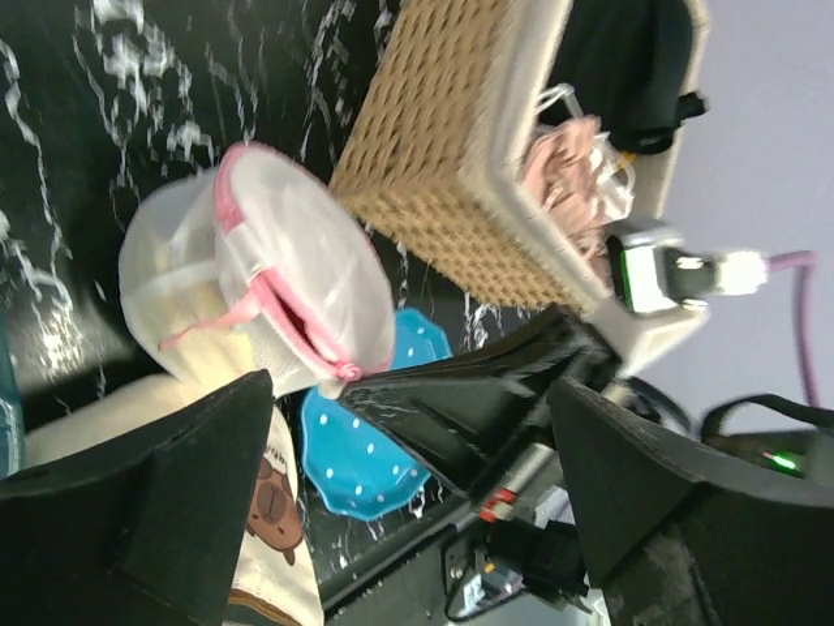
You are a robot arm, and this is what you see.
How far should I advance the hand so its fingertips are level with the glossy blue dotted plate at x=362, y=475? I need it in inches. 4.5
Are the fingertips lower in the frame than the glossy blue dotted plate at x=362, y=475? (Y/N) N.
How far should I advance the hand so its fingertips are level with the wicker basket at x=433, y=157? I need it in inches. 9.4
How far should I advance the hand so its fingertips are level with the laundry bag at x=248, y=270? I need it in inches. 3.2
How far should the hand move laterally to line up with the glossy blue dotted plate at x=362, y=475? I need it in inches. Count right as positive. -2.0
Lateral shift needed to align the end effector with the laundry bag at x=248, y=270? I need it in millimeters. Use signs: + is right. -76
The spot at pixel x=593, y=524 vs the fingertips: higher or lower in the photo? Lower.
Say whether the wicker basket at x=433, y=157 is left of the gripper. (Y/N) N.
